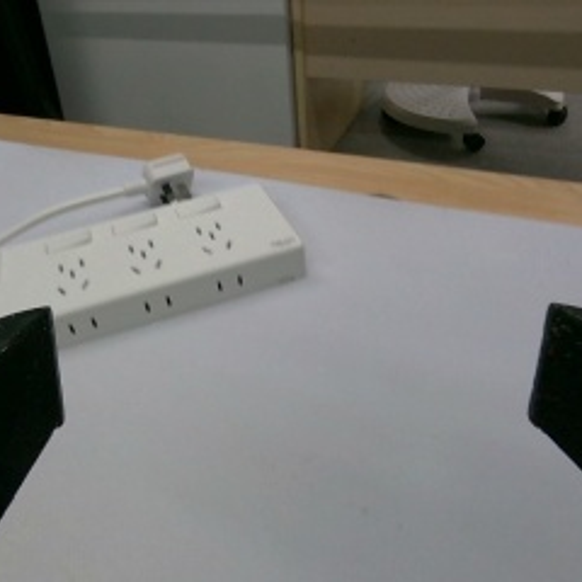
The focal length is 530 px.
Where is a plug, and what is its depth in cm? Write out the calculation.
Location: (166, 170)
Opposite edges: (146, 179), (190, 179)
Size in the image = 190 - 146 = 44 px
Physical size ~ 3.4 cm
Distance from the camera = focal length * physical size / size in the image = 530 * 3.4 / 44 = 41.0 cm
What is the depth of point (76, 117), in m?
1.88
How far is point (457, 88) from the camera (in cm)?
180.1
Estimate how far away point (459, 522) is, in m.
0.20
